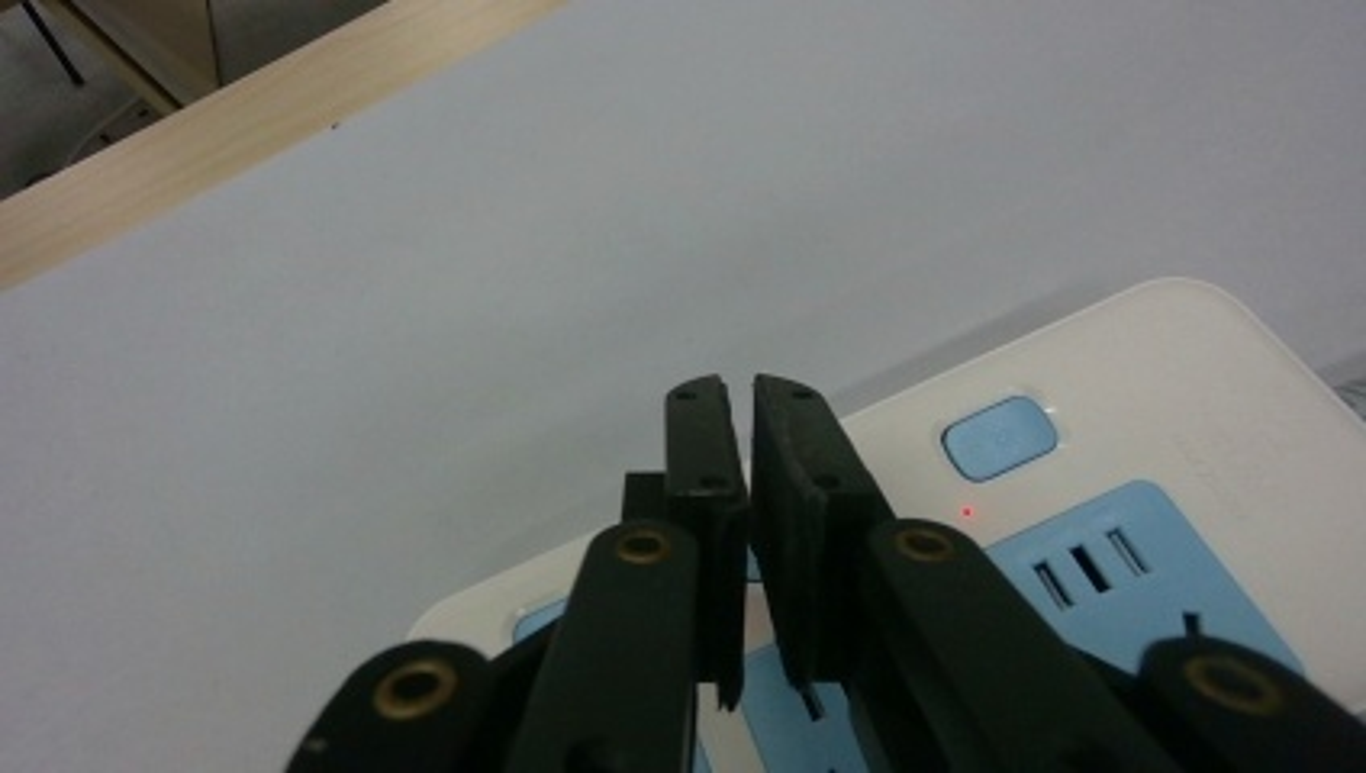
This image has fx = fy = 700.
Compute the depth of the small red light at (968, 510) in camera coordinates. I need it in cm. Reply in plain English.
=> In camera coordinates, the small red light at (968, 510) has a depth of 11.8 cm.
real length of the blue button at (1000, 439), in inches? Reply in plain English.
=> From one end to the other, the blue button at (1000, 439) is roughly 0.7 in.
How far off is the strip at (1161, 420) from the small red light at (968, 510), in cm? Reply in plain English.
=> The strip at (1161, 420) lies at a distance from the small red light at (968, 510) of about 3.6 cm.
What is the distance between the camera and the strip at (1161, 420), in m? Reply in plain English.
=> The camera is separated from the strip at (1161, 420) by 0.118 m.
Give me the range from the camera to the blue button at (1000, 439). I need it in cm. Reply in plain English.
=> Looking through the camera, the blue button at (1000, 439) is about 12.2 cm away.
